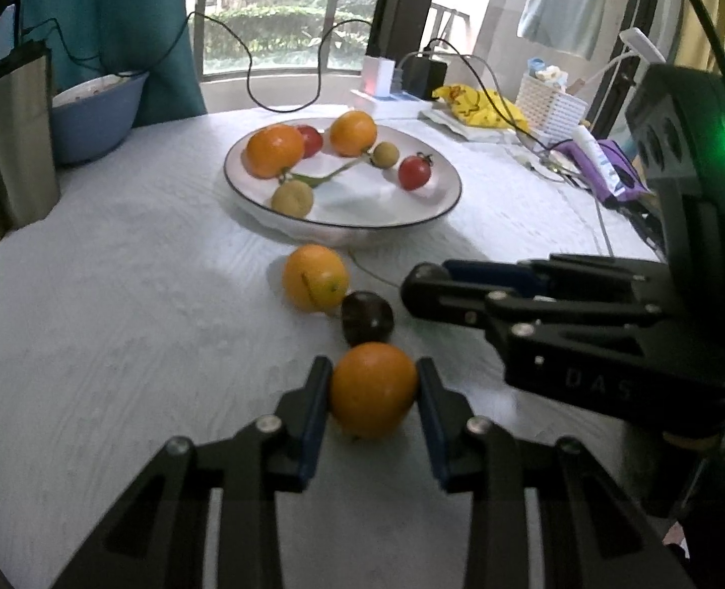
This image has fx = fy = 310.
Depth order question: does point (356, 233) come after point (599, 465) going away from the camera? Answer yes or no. yes
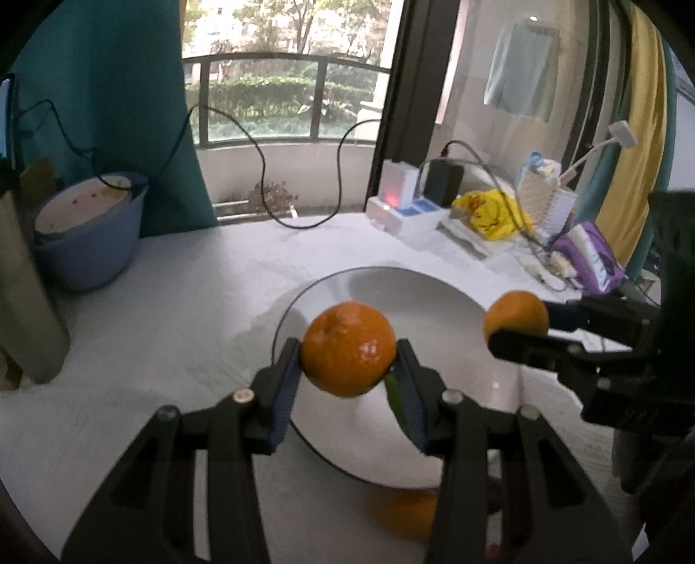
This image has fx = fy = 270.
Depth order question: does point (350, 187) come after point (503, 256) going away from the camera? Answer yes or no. yes
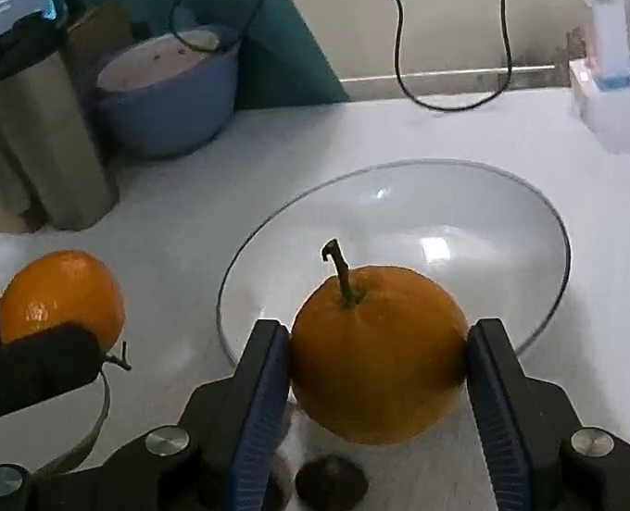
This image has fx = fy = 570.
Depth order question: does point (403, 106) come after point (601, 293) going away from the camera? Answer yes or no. yes
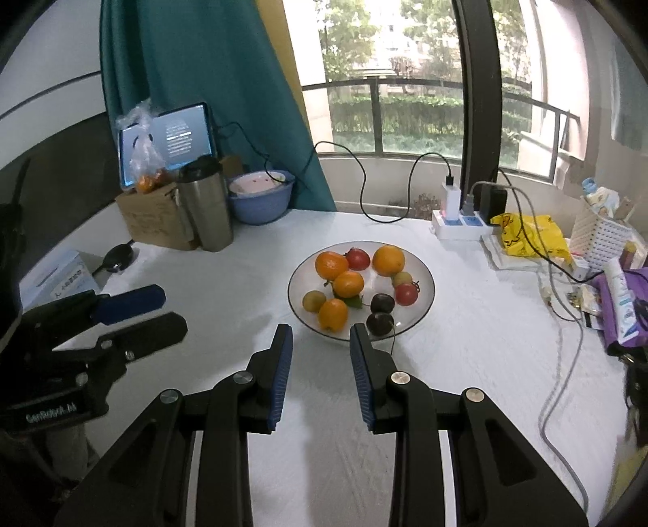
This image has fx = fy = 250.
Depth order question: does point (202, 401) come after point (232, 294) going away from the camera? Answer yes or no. no
